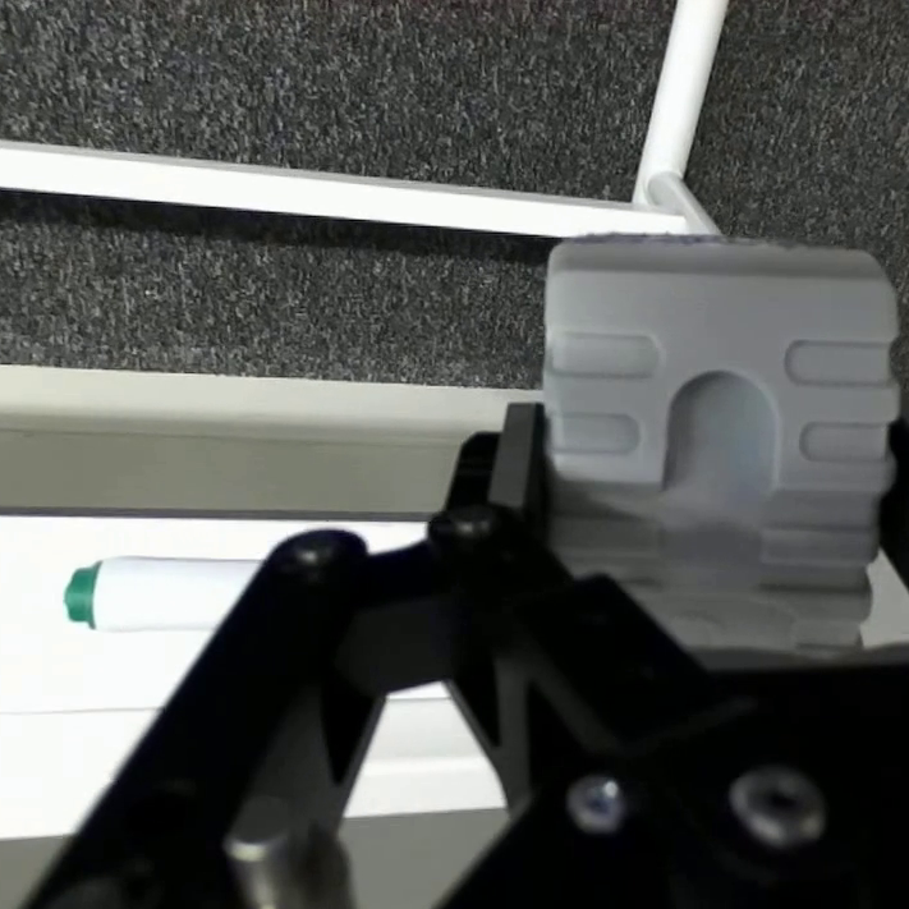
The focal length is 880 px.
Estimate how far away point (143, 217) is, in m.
0.813
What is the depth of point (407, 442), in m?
0.901
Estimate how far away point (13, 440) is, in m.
0.820
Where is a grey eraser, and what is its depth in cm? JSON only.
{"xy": [722, 423], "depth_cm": 15.7}
